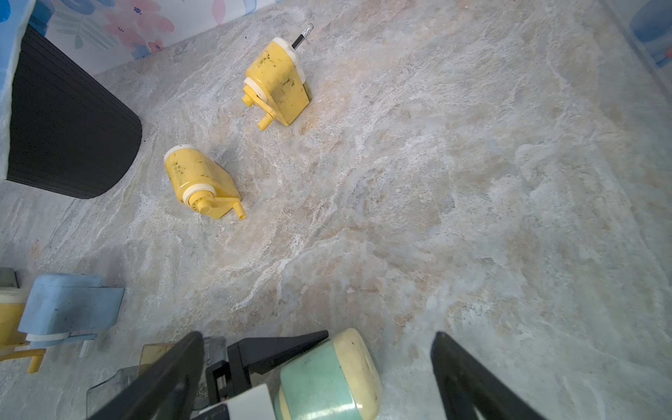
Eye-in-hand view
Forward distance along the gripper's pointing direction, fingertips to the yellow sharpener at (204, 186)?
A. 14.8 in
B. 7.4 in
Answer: B
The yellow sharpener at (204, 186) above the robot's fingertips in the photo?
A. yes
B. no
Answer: A
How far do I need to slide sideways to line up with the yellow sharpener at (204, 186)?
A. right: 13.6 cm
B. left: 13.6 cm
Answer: B
